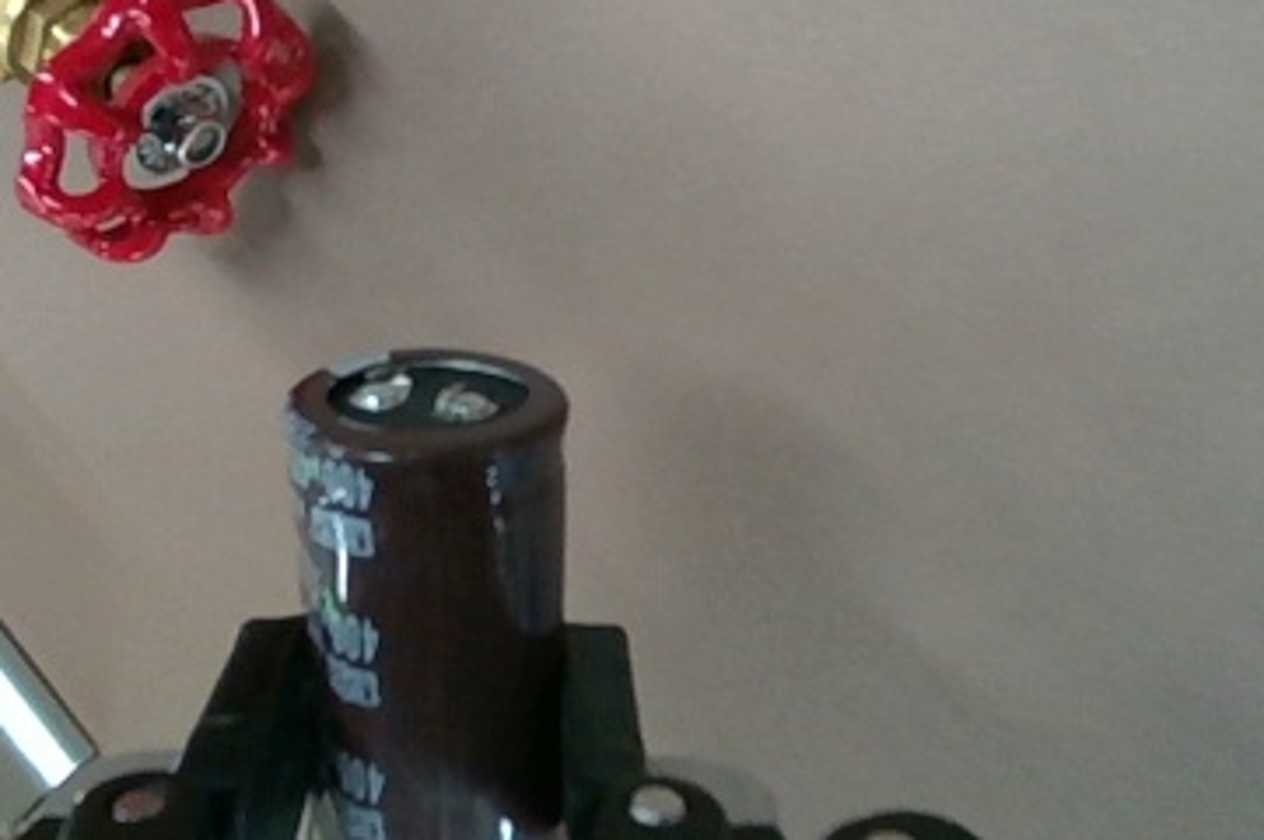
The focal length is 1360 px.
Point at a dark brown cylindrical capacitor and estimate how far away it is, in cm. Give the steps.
Position in the image: (425, 642)
Edges: (320, 661), (565, 661)
Span in the image = 565 - 320 = 245 px
Actual span ≈ 2.6 cm
Depth = focal length * actual span / span in the image = 1360 * 2.6 / 245 = 14.4 cm
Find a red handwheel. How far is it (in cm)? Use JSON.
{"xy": [103, 64], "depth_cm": 19.4}
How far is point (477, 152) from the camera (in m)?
0.23
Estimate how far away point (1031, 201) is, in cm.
20.2
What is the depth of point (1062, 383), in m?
0.21
